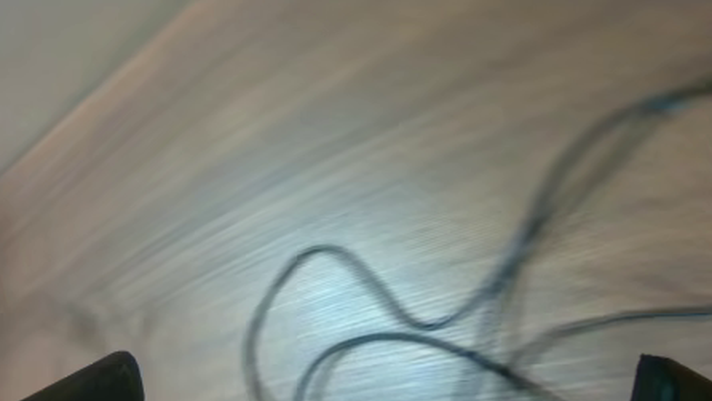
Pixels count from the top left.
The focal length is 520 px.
Operator: From where the camera is, is the spot at pixel (613,71) the more distant one compared to the spot at pixel (3,203)? True or false?
Robot: false
Operator: Work out how far the spot at pixel (577,374) is from the camera's viewpoint. Tell me briefly.
Robot: About 24.9 cm from the camera.
Operator: Quick one: the spot at pixel (696,213) nearer the lens than the spot at pixel (676,373)? True or false?
Robot: false
Operator: So is the spot at pixel (508,341) further from the camera than 10 cm, would you say? True or false?
Robot: true
Operator: What's the camera's distance to the spot at pixel (75,325)? Tell me briefly.
Robot: It's about 57.3 cm away.
Operator: Estimate the distance that separates the spot at pixel (696,213) and the spot at pixel (613,71). Tell me briefly.
Robot: Approximately 8.2 cm.
